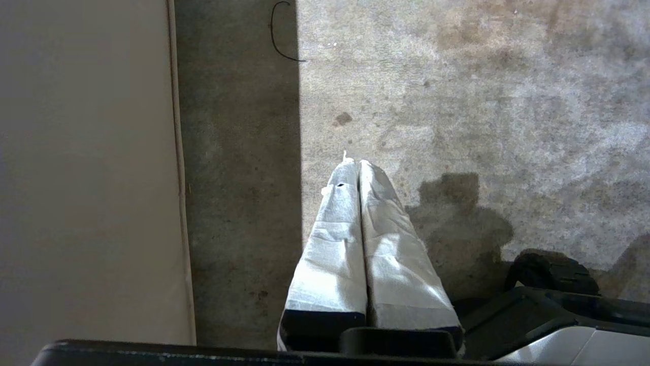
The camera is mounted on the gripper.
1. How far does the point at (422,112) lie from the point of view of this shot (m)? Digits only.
0.516
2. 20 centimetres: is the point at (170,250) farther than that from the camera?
yes
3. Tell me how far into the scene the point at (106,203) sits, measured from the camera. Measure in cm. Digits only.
24.2
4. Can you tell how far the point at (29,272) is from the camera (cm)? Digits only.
17.6
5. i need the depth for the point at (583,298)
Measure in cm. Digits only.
35.4
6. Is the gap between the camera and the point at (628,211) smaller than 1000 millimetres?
yes
